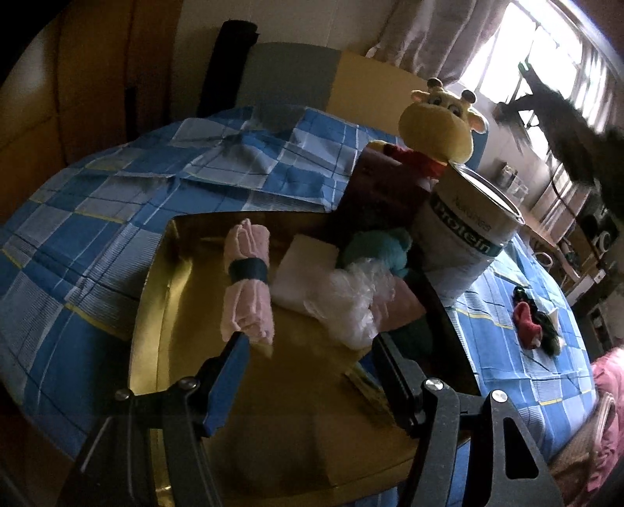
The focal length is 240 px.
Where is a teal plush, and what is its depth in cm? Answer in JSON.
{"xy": [382, 249], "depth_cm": 24.0}
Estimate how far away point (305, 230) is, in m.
0.302
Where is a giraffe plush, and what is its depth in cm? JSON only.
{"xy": [441, 124], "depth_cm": 22.4}
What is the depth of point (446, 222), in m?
0.238
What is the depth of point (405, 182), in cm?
28.1
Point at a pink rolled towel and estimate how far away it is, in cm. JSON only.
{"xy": [248, 289], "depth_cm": 19.9}
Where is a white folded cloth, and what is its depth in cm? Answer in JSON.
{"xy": [300, 269], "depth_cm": 25.6}
